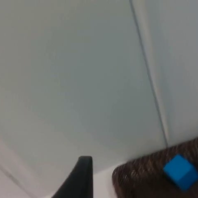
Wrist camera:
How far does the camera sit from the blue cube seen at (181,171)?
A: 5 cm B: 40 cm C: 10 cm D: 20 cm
C: 10 cm
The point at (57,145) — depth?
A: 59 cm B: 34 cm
A: 59 cm
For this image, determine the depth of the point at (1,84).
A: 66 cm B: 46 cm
B: 46 cm
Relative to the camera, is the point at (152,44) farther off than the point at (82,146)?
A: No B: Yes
A: No
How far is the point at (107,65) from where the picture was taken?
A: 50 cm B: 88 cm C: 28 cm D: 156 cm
A: 50 cm
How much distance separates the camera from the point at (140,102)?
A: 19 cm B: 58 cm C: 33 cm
B: 58 cm
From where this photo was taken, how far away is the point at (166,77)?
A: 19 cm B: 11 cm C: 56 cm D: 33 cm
C: 56 cm
